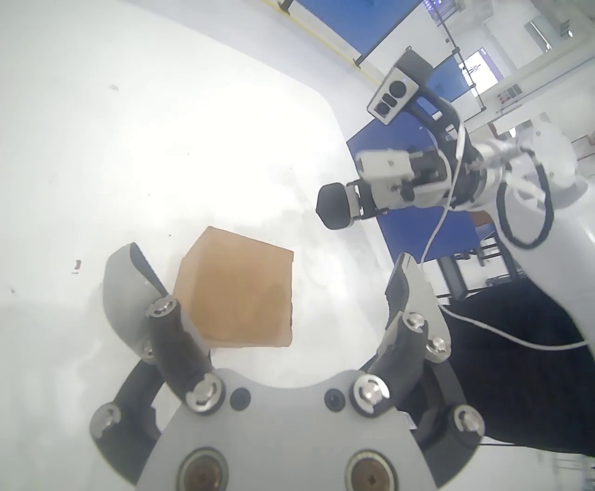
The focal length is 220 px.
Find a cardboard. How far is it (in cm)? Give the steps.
Location: (232, 287)
Edge pixels: (232, 346), (234, 233)
Apparent span = sqrt((234 - 232)^2 + (346 - 233)^2) = 113 px
Real span: about 8.1 cm
Distance = focal length * real span / apparent span = 220 * 8.1 / 113 = 15.8 cm
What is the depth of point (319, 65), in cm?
239.8
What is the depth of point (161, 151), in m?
0.250
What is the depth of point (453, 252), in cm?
50.2
